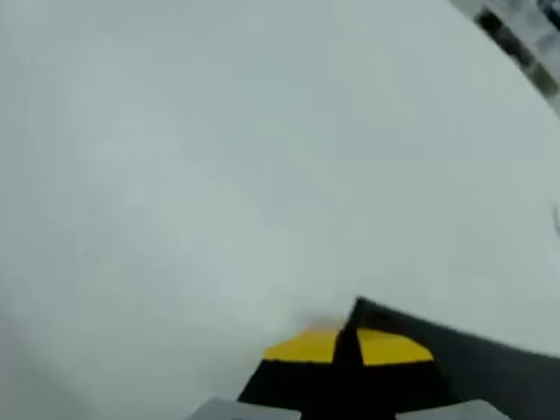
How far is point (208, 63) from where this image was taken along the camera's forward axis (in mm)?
176

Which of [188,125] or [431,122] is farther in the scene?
[431,122]

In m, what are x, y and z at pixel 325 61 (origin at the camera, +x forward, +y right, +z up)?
(0.219, 0.031, 0.115)

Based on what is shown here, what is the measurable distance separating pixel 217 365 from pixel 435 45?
441 millimetres

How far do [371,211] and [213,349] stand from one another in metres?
0.111

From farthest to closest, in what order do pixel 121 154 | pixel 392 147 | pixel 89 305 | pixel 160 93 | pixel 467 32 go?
pixel 467 32 → pixel 392 147 → pixel 160 93 → pixel 121 154 → pixel 89 305

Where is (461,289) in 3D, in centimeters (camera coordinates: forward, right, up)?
(16.3, 11.0, -5.2)

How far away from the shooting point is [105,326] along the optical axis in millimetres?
99

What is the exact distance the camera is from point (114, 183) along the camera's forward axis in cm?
12.5

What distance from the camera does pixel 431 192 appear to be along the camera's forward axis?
19.3 cm

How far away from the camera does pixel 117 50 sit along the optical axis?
0.514 feet

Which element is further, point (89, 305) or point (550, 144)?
point (550, 144)

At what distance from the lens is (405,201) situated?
180mm

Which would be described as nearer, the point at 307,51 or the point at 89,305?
the point at 89,305

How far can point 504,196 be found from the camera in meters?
0.231

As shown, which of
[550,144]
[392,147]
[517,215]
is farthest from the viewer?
[550,144]

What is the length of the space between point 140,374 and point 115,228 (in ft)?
0.191

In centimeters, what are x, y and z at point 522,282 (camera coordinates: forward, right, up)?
(18.8, 19.2, -6.3)

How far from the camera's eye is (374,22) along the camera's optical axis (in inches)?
11.72

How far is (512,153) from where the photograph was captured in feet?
0.936

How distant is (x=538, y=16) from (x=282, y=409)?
2341 mm

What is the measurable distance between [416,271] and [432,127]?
14.0 centimetres

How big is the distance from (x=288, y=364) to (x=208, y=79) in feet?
0.513
